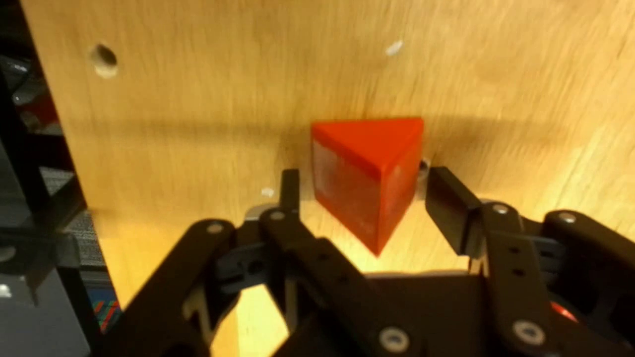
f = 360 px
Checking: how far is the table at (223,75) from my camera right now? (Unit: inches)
5.5 inches
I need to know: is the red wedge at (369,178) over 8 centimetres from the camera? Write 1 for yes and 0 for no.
1
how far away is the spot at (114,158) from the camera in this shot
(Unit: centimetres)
16.0 centimetres
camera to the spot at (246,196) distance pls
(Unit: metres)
0.169 metres
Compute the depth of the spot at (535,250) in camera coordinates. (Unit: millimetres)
92 millimetres
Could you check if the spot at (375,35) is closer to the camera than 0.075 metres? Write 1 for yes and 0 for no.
0
